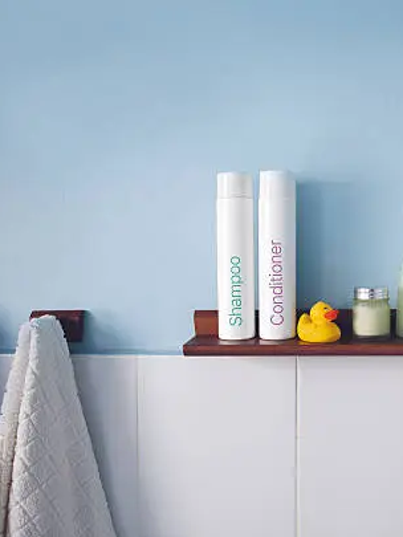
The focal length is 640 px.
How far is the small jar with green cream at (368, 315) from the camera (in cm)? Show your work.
Edges: (371, 287), (371, 338)
Actual size ≈ 7.4 cm
Size in the image = 338 − 287 = 51 px
Distance from the camera = focal length × actual size ÷ size in the image = 640 × 7.4 ÷ 51 = 92.9 cm
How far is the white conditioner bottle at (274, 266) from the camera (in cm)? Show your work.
Edges: (277, 170), (276, 341)
Actual size ≈ 24.6 cm
Size in the image = √((277 − 276)² + (341 − 170)²) = 171 px
Distance from the camera = focal length × actual size ÷ size in the image = 640 × 24.6 ÷ 171 = 92.1 cm
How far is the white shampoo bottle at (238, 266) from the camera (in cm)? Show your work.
Edges: (234, 172), (237, 340)
Actual size ≈ 24.3 cm
Size in the image = √((237 − 234)² + (340 − 172)²) = 168 px
Distance from the camera = focal length × actual size ÷ size in the image = 640 × 24.3 ÷ 168 = 92.6 cm
